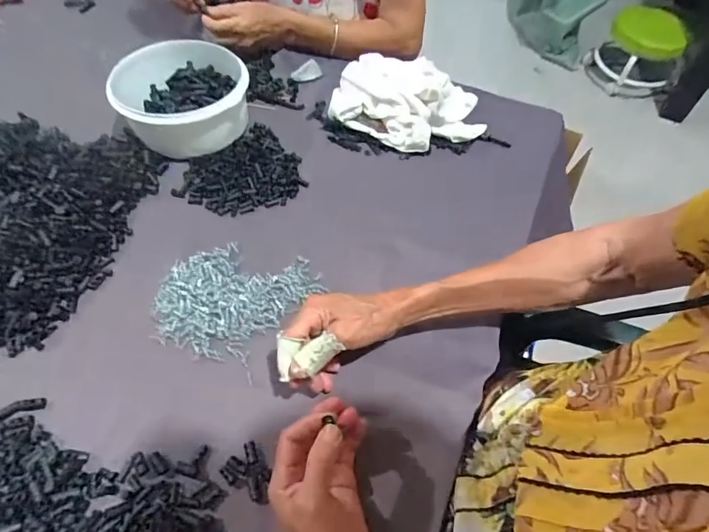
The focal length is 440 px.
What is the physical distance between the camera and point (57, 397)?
0.409 meters

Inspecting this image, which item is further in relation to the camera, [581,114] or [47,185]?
[581,114]

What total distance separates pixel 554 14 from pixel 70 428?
186.6 centimetres

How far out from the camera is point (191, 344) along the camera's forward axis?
43.7 cm

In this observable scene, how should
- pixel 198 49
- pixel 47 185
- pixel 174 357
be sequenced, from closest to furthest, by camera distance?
pixel 174 357 → pixel 47 185 → pixel 198 49

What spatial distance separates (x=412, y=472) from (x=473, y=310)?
154mm

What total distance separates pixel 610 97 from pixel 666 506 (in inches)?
67.12

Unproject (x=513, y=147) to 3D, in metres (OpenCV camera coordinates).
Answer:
(0.230, -0.170, 0.622)

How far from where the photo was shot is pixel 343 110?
0.601 m

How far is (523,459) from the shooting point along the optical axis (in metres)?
0.303

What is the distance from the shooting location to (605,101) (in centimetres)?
153.9

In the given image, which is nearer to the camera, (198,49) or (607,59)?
(198,49)

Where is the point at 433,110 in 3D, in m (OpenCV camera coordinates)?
(0.108, -0.211, 0.593)

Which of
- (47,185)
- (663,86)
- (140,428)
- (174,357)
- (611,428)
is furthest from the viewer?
(663,86)

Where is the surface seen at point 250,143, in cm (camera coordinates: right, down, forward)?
(-13.6, -16.2, 59.0)

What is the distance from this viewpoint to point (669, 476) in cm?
20.6

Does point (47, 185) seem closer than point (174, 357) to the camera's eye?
No

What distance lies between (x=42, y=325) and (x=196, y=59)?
0.392 meters

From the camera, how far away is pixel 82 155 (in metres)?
0.531

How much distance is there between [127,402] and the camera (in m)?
0.408

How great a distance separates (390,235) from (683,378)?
0.448 meters

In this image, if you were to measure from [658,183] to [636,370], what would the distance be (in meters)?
1.701

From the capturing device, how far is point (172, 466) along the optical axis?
37.8cm
